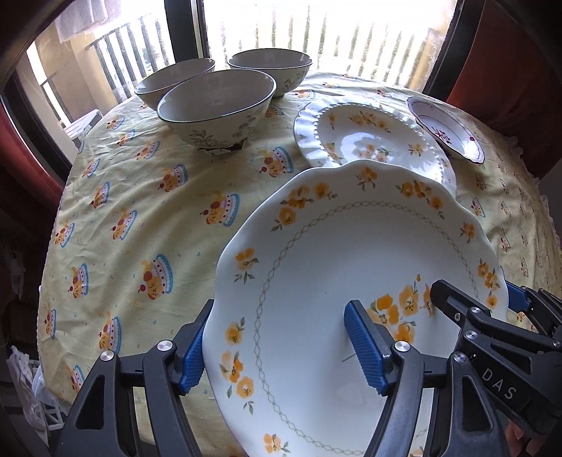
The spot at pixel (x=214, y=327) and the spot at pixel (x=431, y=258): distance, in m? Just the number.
0.146

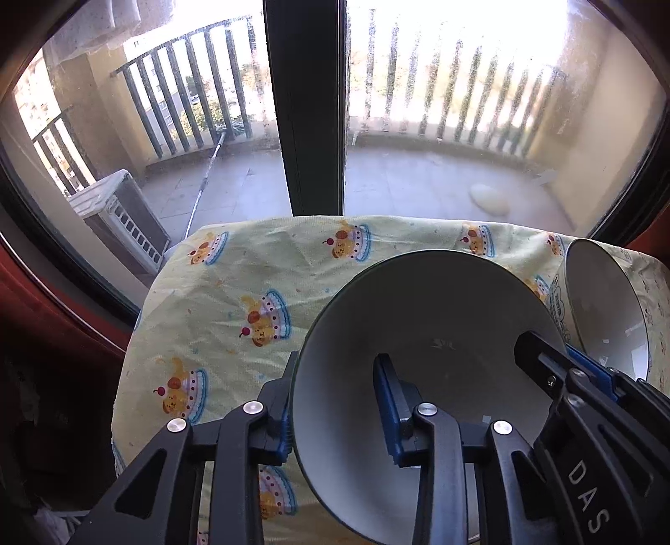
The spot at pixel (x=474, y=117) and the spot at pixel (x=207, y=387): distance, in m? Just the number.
2.142

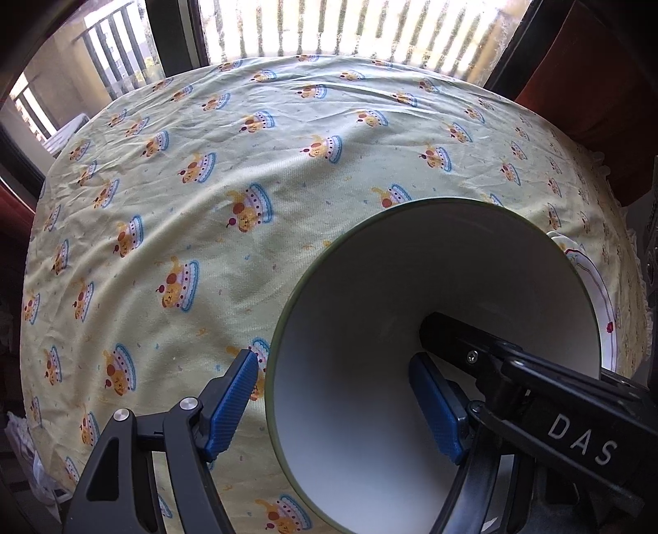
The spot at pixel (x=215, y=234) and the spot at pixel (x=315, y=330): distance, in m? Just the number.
0.129

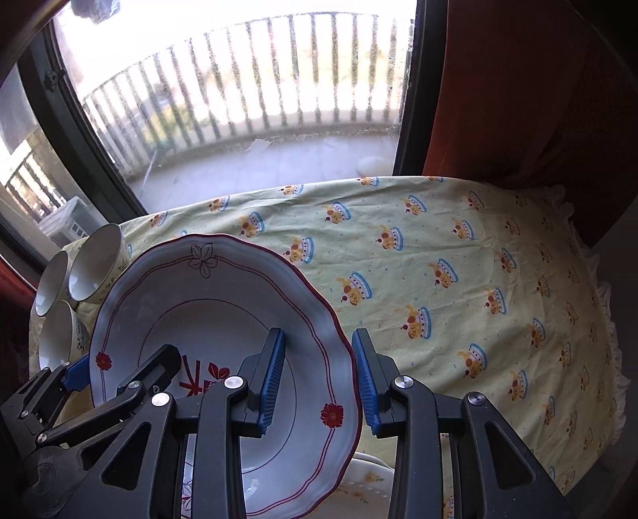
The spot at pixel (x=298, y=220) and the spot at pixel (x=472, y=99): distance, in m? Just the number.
0.328

